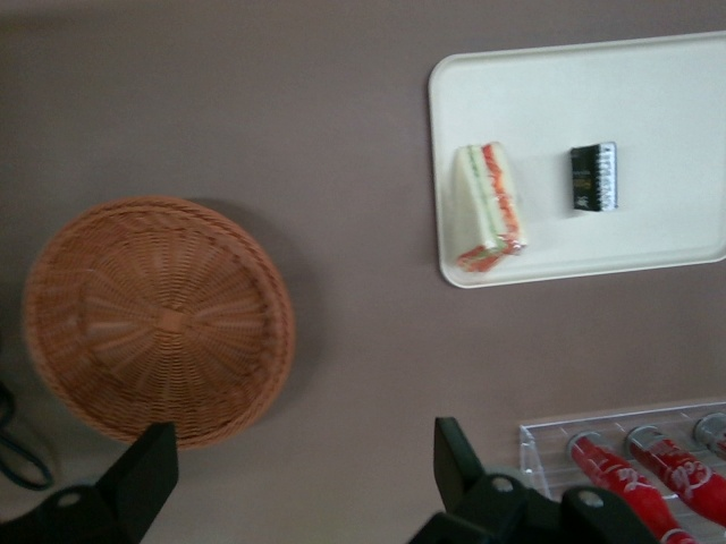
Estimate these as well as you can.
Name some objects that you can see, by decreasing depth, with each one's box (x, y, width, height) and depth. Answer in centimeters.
- red soda bottle: [567, 432, 130, 112]; 52.4 cm
- brown wicker basket: [25, 196, 270, 253]; 52.1 cm
- white tray: [430, 32, 296, 256]; 51.3 cm
- red soda bottle: [626, 426, 100, 100]; 49.7 cm
- small black box: [571, 142, 47, 69]; 47.7 cm
- sandwich: [451, 143, 75, 129]; 43.4 cm

